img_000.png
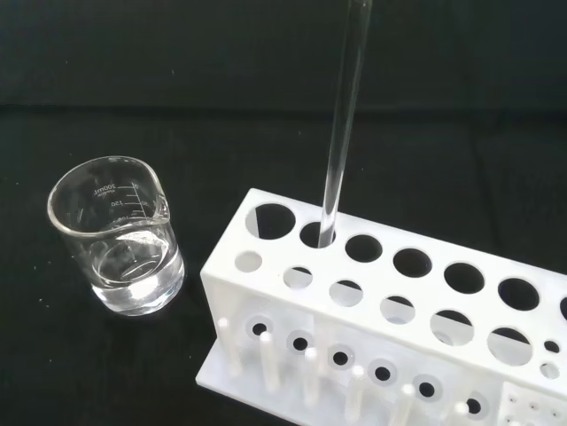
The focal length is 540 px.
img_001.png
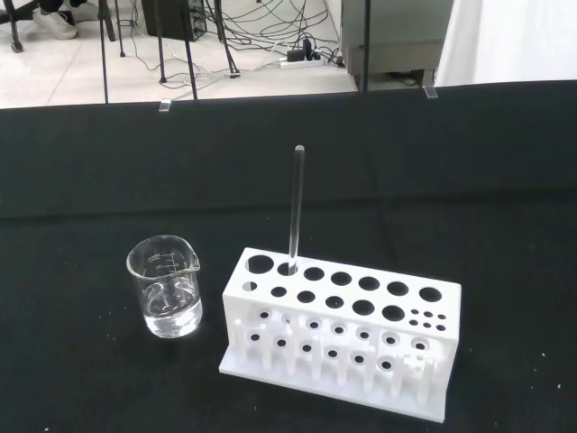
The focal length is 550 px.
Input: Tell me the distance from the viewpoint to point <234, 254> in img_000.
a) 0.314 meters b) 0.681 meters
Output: a
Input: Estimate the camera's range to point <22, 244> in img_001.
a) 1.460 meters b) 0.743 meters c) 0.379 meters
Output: b
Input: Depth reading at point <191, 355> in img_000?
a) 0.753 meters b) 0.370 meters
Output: b
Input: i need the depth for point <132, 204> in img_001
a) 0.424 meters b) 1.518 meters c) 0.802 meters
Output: c
